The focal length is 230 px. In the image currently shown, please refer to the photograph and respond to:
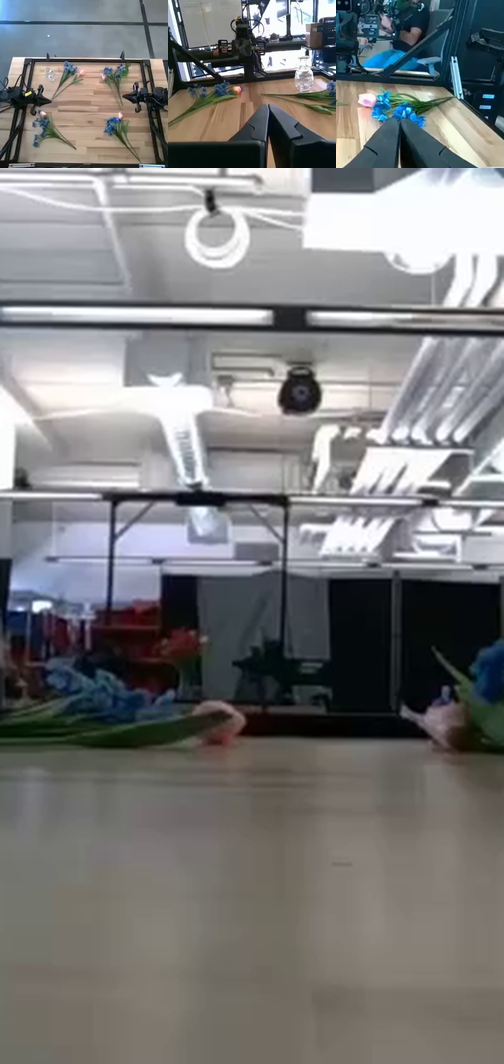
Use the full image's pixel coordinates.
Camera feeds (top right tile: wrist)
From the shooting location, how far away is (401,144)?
88 millimetres

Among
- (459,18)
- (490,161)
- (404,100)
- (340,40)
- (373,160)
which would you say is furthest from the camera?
(459,18)

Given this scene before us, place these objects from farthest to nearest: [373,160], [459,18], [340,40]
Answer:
[459,18] > [340,40] > [373,160]

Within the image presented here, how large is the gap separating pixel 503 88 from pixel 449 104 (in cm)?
32.5

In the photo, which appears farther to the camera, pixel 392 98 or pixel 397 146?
pixel 392 98

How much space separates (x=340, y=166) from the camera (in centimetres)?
34.3

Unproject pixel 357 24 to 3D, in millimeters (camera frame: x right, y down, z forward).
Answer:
(-155, -148, 551)

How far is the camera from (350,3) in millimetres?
549

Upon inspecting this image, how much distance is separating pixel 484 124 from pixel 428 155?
1.814 feet

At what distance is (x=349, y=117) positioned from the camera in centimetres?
49.4

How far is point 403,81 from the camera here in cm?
79.3

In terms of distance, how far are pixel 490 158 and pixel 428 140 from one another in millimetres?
411

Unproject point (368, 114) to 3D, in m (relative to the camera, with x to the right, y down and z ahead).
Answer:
(-0.124, 0.071, 0.532)

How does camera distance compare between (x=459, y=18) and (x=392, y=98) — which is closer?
(x=392, y=98)

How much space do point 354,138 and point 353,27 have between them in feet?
0.88

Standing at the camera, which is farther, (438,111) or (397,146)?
(438,111)

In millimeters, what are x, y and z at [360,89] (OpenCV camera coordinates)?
(-178, 18, 670)

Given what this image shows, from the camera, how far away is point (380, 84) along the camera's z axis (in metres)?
0.74

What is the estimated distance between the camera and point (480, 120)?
61.5 centimetres

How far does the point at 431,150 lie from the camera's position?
0.240ft

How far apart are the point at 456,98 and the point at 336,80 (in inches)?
15.21

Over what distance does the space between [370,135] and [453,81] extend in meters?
0.41

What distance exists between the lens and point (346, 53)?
706 mm
